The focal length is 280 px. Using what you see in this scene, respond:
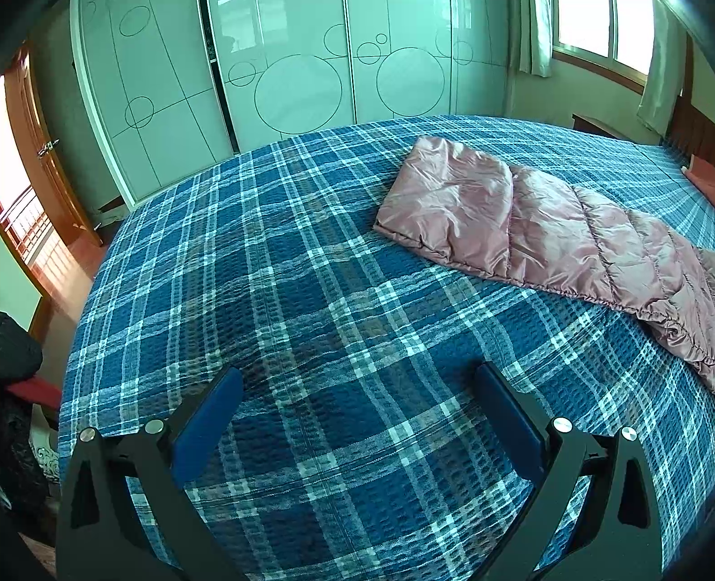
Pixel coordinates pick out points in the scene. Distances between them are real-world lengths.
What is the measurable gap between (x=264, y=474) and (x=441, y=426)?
0.296ft

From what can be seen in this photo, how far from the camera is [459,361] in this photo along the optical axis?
14.1 cm

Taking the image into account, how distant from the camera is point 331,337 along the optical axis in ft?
0.52

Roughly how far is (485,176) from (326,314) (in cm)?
18.5

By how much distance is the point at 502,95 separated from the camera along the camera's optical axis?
158.6 centimetres

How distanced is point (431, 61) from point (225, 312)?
1967 millimetres

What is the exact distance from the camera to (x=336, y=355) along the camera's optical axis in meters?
0.15

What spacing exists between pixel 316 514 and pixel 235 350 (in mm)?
105

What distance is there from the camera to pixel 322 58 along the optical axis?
1.15 meters

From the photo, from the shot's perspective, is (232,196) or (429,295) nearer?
(429,295)

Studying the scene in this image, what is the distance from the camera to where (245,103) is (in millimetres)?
1232

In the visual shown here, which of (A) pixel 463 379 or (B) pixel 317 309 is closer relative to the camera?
(A) pixel 463 379

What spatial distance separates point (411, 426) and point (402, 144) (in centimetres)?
30.2

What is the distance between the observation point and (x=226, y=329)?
166mm

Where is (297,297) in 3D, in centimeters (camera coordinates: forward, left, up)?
(17.8, 3.9, -0.5)

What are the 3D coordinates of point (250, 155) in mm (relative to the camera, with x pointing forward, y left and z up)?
(334, 148, 186)

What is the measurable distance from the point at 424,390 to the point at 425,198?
14.1 cm

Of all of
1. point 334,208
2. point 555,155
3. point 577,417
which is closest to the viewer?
point 577,417

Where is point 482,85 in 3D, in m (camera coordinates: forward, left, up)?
(1.509, -0.925, 1.524)

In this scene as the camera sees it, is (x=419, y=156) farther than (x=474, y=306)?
Yes

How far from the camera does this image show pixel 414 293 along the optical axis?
0.565ft

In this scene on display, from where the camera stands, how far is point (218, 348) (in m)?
0.16

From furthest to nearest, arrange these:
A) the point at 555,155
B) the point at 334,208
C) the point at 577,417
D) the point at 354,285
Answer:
the point at 555,155 → the point at 334,208 → the point at 354,285 → the point at 577,417
